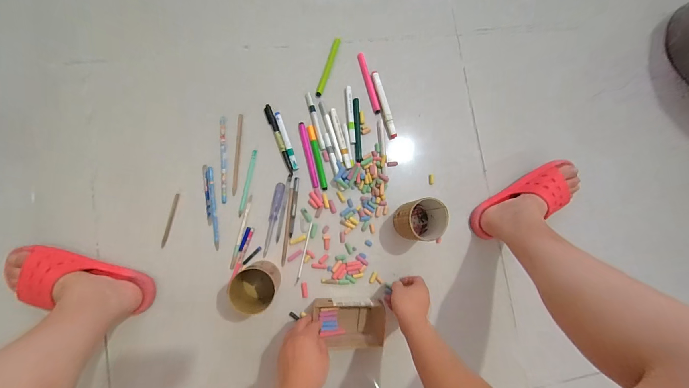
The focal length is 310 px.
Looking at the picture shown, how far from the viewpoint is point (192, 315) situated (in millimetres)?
578

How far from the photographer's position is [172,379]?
576 millimetres

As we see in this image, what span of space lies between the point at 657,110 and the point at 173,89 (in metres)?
1.21

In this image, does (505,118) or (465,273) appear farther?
(505,118)

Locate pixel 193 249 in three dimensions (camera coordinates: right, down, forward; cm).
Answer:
(-29.5, 10.8, 59.8)

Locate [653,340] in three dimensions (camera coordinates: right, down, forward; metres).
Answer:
(0.303, 0.143, 0.300)

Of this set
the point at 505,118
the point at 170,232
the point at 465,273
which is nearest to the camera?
the point at 170,232

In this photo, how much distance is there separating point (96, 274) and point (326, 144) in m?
0.48

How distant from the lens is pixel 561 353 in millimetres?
608

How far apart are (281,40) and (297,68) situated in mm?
73

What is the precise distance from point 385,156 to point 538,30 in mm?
548

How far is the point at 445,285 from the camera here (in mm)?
648

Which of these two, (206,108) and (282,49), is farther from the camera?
(282,49)

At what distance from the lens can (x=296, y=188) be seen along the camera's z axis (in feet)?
2.08

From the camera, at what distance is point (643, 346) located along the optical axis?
312mm

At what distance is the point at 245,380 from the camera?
23.46 inches

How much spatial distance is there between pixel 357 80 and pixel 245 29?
0.27 m

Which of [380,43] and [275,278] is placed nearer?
[275,278]

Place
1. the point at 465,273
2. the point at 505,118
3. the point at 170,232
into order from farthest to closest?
the point at 505,118, the point at 465,273, the point at 170,232

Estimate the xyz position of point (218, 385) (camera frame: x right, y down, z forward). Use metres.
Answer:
(-0.242, 0.367, 0.587)

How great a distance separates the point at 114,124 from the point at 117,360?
1.491 feet

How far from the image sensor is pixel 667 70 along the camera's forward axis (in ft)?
2.51

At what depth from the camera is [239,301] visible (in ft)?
1.64
